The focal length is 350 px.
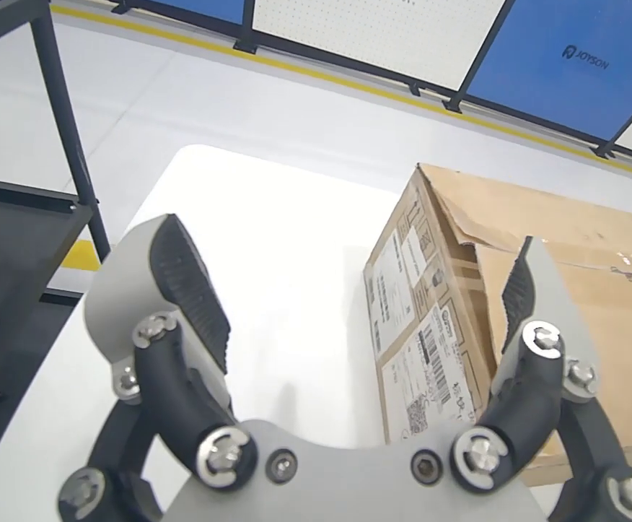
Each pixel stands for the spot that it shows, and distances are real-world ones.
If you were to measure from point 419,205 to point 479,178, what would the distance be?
0.256 ft

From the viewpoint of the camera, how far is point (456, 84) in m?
2.201

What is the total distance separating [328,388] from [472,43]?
8.050 ft

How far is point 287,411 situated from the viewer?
312mm

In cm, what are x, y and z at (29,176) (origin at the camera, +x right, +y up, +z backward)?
(-91.0, 26.7, -113.3)

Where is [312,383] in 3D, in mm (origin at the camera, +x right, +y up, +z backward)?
(-2, -113, -331)

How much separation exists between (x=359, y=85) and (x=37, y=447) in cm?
235.6

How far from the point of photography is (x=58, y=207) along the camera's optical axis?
2.062 feet

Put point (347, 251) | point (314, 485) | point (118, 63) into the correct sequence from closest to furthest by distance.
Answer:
point (314, 485)
point (347, 251)
point (118, 63)

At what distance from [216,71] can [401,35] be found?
3.796ft

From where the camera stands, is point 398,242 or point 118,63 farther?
point 118,63

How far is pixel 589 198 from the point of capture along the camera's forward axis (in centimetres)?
206.3

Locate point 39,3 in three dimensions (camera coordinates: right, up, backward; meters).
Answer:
(-0.319, 0.291, -0.375)

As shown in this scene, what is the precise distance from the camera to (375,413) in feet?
1.073

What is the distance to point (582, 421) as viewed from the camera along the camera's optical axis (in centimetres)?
7.3

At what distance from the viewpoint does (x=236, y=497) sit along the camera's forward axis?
58 mm

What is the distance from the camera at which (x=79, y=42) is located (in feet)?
5.539

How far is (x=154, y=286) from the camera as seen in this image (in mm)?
87

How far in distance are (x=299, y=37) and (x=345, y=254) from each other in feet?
6.918

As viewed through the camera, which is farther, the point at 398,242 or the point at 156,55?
the point at 156,55

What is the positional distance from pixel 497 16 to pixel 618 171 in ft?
5.602

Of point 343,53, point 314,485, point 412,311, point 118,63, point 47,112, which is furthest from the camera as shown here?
point 343,53
